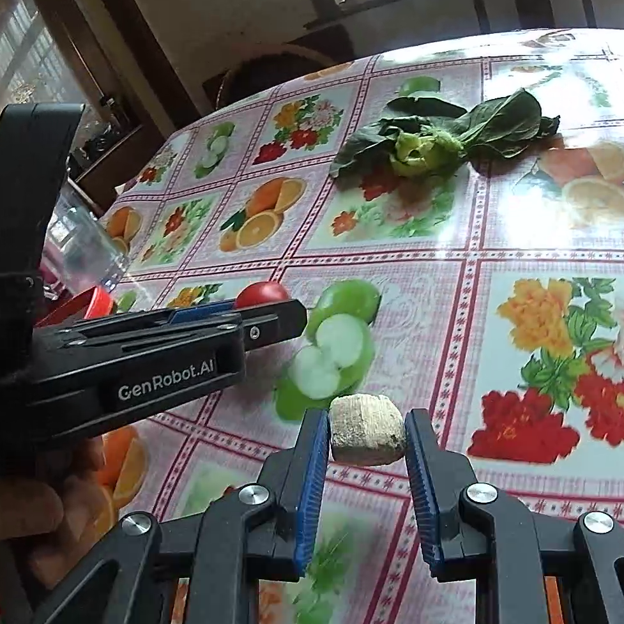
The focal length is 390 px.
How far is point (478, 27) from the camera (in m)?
1.041
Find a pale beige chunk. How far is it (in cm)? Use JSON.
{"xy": [368, 430], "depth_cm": 11.3}
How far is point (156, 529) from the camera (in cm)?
6.5
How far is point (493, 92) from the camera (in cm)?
28.3
